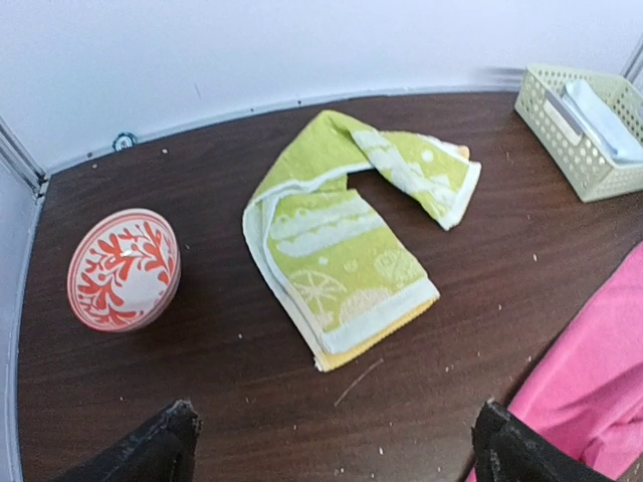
Q: Tell me how far into the scene the spot at column 417, row 124 sits, measured from the camera.
A: approx. 41.4 cm
Q: What is the true 3D distance from the spot at column 203, row 432 to the spot at column 206, row 18?
A: approx. 43.6 cm
Q: depth of the spot at column 596, row 290 relative to the spot at column 203, row 432, how much more
A: approx. 6.1 cm
Q: Estimate depth: the spot at column 205, row 140.
A: approx. 39.8 cm
Q: The spot at column 145, row 149 farther than the spot at column 206, row 18 by?
A: approx. 7.5 cm
Q: Are the camera and the spot at column 522, row 260 separated by more than 70 cm? Reply YES or NO.
A: NO
Q: Determine the distance from the spot at column 417, row 124 to the spot at column 145, row 149.
A: approx. 36.5 cm
Q: what's the real distance the spot at column 522, row 260 to the spot at column 205, row 140
A: approx. 40.2 cm
